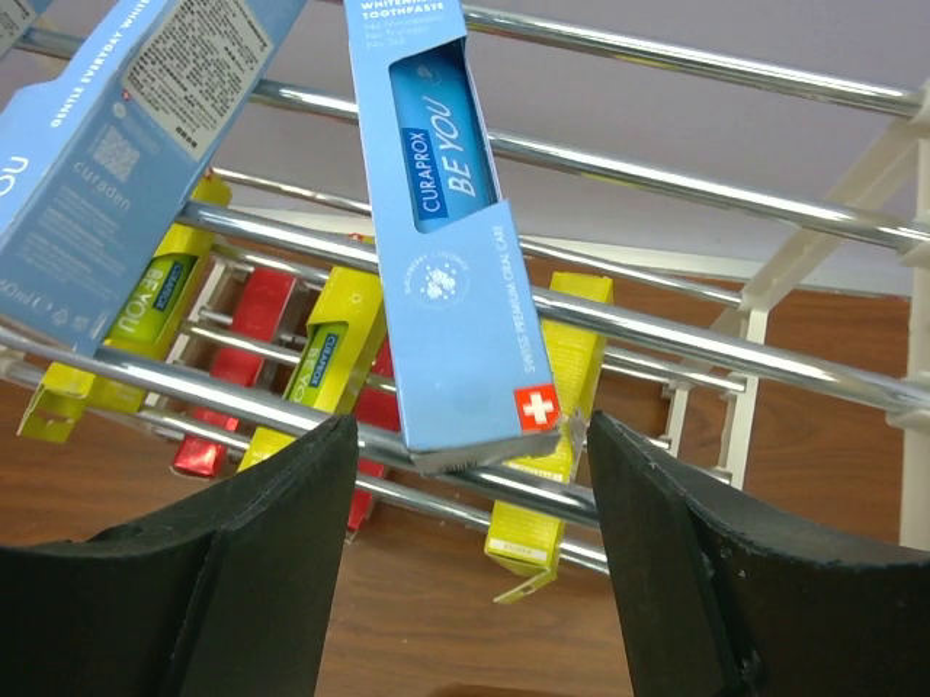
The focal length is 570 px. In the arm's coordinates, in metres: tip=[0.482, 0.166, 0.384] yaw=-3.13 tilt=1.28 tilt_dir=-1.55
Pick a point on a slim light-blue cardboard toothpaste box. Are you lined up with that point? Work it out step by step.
Slim light-blue cardboard toothpaste box: pixel (108, 144)
Going straight down, the gripper lands at: (471, 426)
Error right in the image ≈ -0.103 m
Error up in the image ≈ 0.075 m
Image right, in the arm's axes = (cos(yaw), sin(yaw)) = (cos(-3.13), sin(-3.13)) = (-1.000, -0.012)
Image up, in the arm's axes = (-sin(yaw), cos(yaw)) = (0.012, -1.000)
Move = error right × image right + error up × image up = -0.103 × (-1.000, -0.012) + 0.075 × (0.012, -1.000) = (0.104, -0.074) m
Target = tip + move = (0.482, 0.166) + (0.104, -0.074) = (0.586, 0.092) m
Distance to move = √(0.104² + (-0.074)²) = 0.128 m
Lined up (within 0.02 m)? 0.128 ≥ 0.02, so no
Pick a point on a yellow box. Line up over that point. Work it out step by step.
Yellow box: pixel (525, 537)
Going straight down, the gripper lands at: (471, 426)
Error right in the image ≈ 0.020 m
Error up in the image ≈ -0.016 m
Image right, in the arm's axes = (cos(yaw), sin(yaw)) = (cos(-3.13), sin(-3.13)) = (-1.000, -0.012)
Image up, in the arm's axes = (-sin(yaw), cos(yaw)) = (0.012, -1.000)
Move = error right × image right + error up × image up = 0.020 × (-1.000, -0.012) + (-0.016) × (0.012, -1.000) = (-0.020, 0.016) m
Target = tip + move = (0.482, 0.166) + (-0.020, 0.016) = (0.462, 0.182) m
Distance to move = √((-0.020)² + 0.016²) = 0.026 m
Lined up already (within 0.02 m)? 0.026 ≥ 0.02, so no
